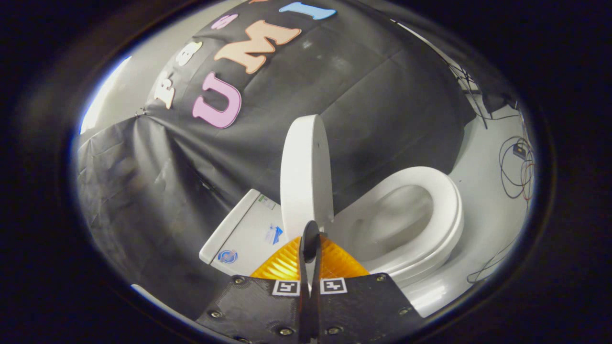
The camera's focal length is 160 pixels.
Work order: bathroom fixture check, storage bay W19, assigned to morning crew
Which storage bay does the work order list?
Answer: W19
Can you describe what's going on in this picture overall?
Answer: A fisheye view shows a gripper with yellow-orange fingers in front of a white toilet. A dark sheet is spread behind it, decorated with large colourful letters, and some loose cables lie off to the right.
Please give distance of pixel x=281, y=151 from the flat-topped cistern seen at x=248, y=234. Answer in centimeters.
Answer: 45.3
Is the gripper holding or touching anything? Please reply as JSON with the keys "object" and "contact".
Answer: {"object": "white toilet lid or seat", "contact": "appears to be touching or gripping it, though the exact contact is hard to see"}
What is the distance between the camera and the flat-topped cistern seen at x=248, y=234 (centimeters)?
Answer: 41.8
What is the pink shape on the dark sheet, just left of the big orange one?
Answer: A letter U
